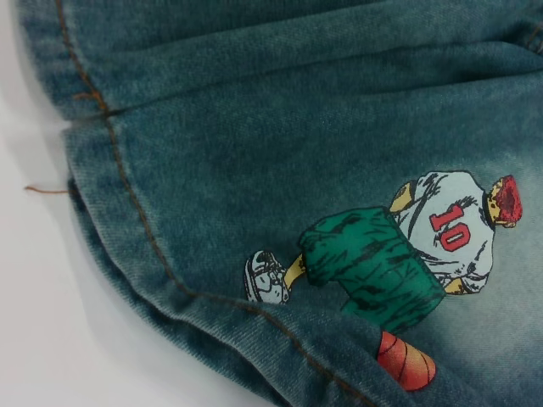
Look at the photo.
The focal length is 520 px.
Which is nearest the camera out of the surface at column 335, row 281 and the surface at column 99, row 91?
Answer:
Between the surface at column 335, row 281 and the surface at column 99, row 91, the one closer to the camera is the surface at column 99, row 91.
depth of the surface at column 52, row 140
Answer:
The range from the camera to the surface at column 52, row 140 is 172 millimeters.
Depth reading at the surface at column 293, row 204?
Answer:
The z-distance from the camera to the surface at column 293, row 204 is 209 millimeters.
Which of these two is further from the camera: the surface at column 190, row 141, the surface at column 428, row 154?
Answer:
Of the surface at column 190, row 141 and the surface at column 428, row 154, the one farther from the camera is the surface at column 428, row 154.
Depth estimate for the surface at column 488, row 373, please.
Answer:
Measured from the camera, the surface at column 488, row 373 is 238 millimeters away.
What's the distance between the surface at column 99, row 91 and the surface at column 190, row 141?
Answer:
The distance separating the surface at column 99, row 91 and the surface at column 190, row 141 is roughly 34 millimeters.
